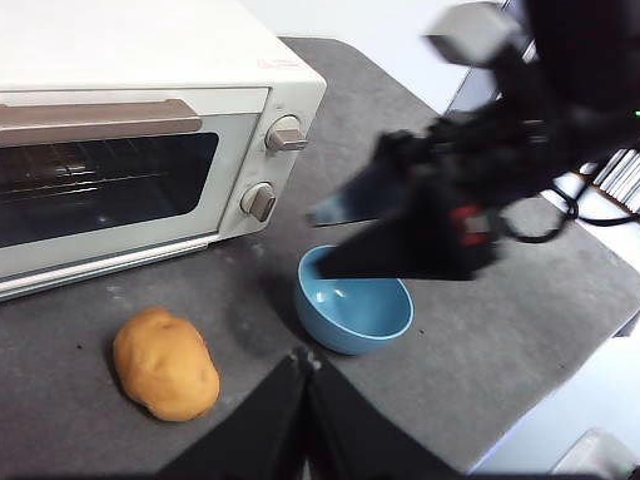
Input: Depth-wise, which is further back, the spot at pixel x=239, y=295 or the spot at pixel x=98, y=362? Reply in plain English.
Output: Looking at the spot at pixel x=239, y=295 and the spot at pixel x=98, y=362, the one further back is the spot at pixel x=239, y=295.
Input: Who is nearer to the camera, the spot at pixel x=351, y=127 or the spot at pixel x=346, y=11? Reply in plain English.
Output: For the spot at pixel x=351, y=127 versus the spot at pixel x=346, y=11, closer to the camera is the spot at pixel x=351, y=127.
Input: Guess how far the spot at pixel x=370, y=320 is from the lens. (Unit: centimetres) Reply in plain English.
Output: The range from the camera to the spot at pixel x=370, y=320 is 57.2 cm.
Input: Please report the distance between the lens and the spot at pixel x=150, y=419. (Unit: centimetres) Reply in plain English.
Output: As far as I can tell, the spot at pixel x=150, y=419 is 42.3 cm from the camera.
